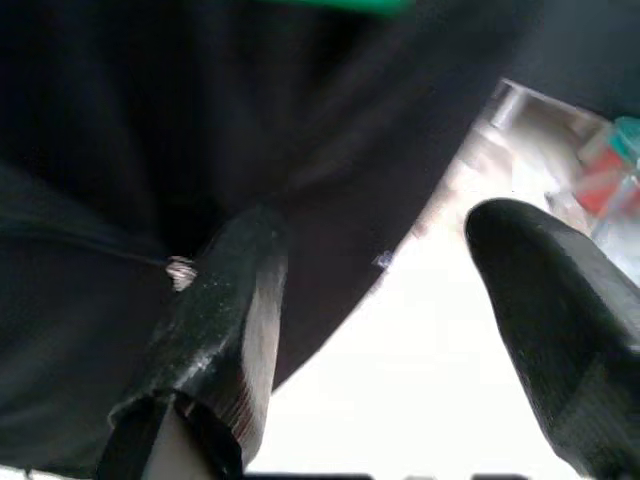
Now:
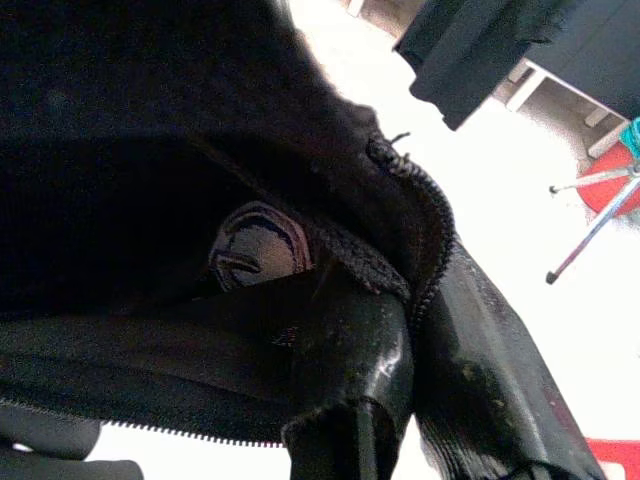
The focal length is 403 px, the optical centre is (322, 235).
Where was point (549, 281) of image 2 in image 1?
hidden
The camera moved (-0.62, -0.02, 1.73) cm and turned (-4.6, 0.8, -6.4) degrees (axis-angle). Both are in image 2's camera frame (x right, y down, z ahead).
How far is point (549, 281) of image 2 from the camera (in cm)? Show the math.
Match in image 1: hidden, so can't triangulate
Depth by eye ≈ 104.9 cm
